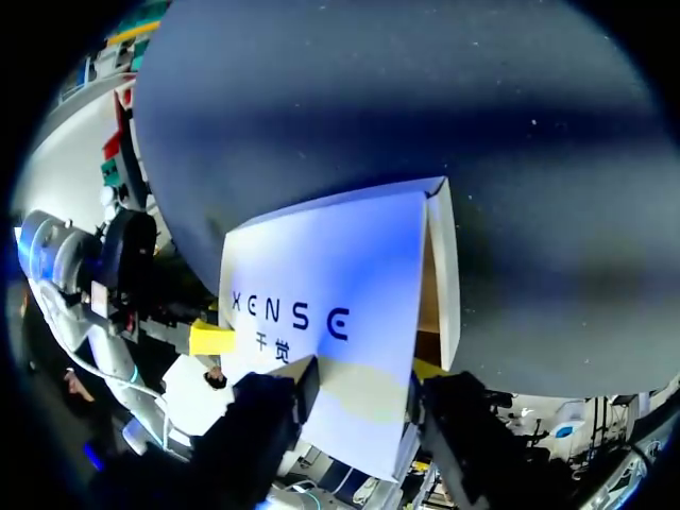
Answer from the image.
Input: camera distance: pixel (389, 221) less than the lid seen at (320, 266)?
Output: Yes
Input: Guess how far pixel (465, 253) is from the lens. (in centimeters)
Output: 13.4 centimeters
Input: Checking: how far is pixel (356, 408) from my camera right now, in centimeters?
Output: 10.2 centimeters
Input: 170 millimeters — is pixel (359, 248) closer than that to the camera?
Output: Yes
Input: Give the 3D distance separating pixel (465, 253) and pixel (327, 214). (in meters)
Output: 0.092 meters
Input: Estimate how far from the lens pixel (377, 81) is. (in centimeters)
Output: 9.1 centimeters
